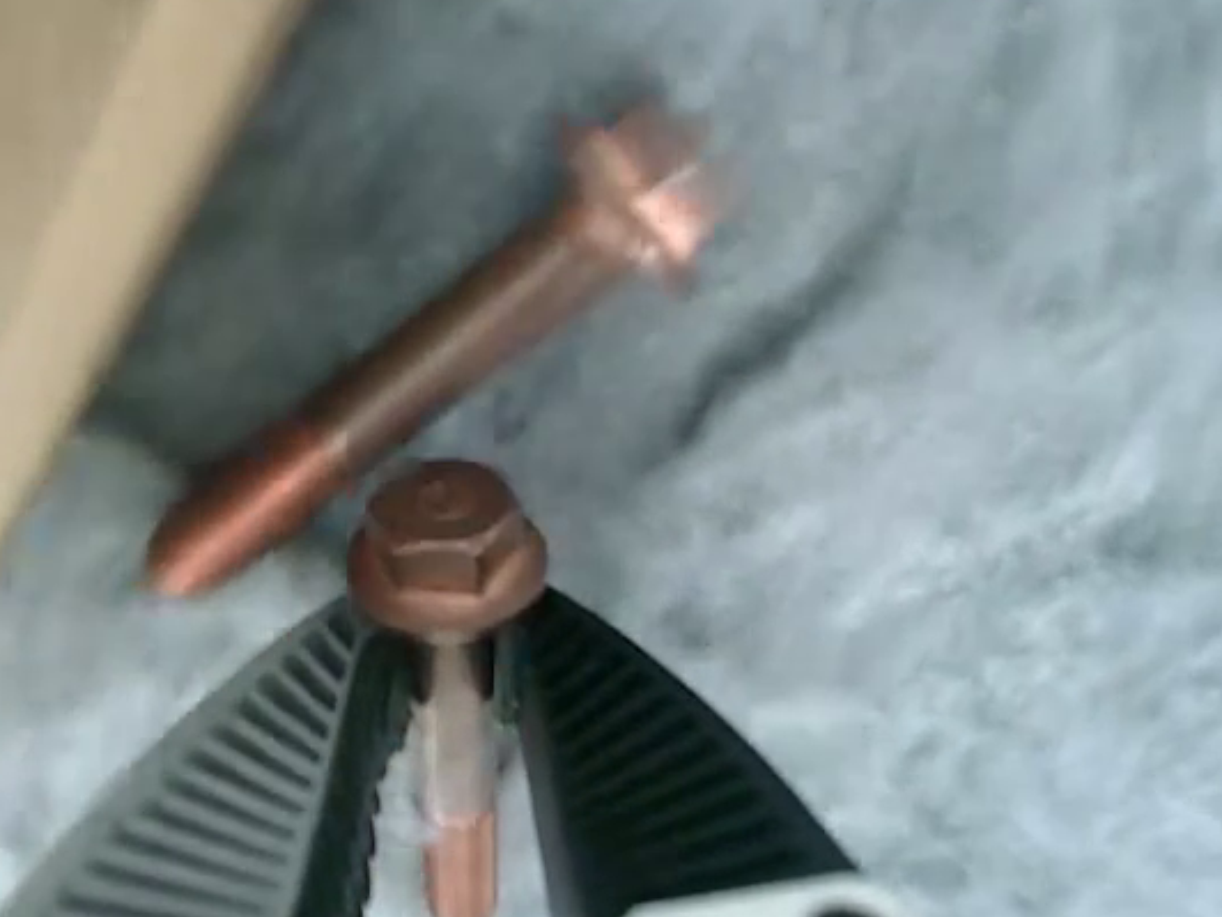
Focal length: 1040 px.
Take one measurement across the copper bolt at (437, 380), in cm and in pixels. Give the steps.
Real size ≈ 8.0 cm
Opposite edges: (219, 583), (693, 144)
Size in the image = √((693 - 219)² + (583 - 144)²) = 646 px
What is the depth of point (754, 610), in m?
0.146
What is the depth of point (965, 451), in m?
0.139
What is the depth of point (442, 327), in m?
0.121
